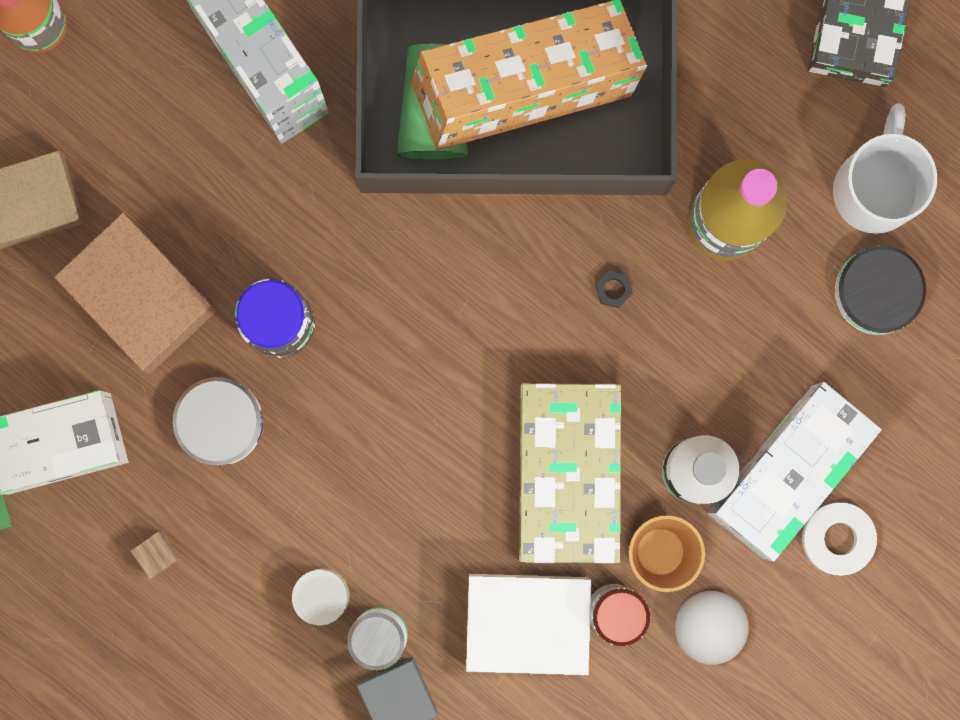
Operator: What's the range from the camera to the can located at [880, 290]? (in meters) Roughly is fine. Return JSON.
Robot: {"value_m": 2.5}
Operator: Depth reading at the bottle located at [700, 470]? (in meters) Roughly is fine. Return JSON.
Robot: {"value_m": 2.4}
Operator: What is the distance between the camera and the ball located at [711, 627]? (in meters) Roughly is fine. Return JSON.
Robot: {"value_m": 2.5}
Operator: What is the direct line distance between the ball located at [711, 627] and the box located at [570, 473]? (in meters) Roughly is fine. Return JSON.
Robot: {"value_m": 0.2}
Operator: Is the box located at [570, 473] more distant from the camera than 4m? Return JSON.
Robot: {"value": false}
